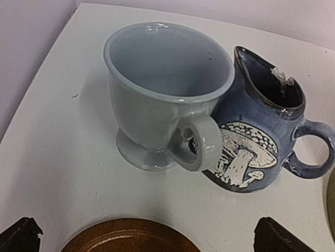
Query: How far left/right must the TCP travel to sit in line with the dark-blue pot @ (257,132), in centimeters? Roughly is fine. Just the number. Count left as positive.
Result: -8
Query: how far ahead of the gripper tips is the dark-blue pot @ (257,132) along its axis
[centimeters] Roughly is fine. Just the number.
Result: 8
